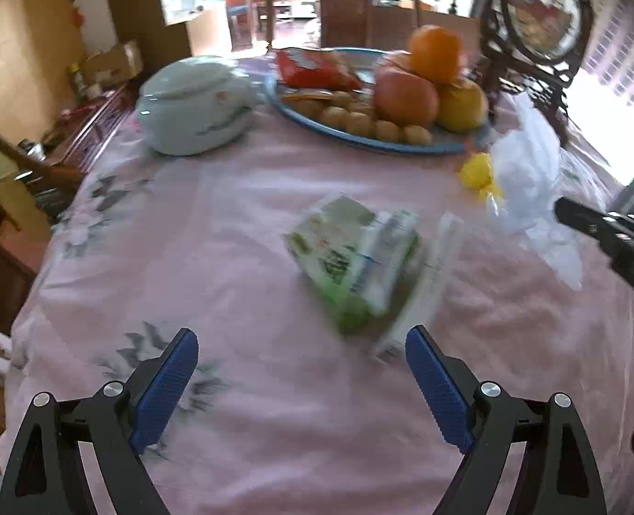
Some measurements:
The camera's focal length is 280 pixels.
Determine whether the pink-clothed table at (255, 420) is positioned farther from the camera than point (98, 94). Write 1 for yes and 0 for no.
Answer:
0
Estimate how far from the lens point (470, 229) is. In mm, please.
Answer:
230 mm
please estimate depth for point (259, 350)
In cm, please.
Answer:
17.0 cm
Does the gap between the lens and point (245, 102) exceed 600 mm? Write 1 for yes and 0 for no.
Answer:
0
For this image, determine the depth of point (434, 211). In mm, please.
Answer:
238 mm
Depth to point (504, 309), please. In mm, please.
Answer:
189 mm
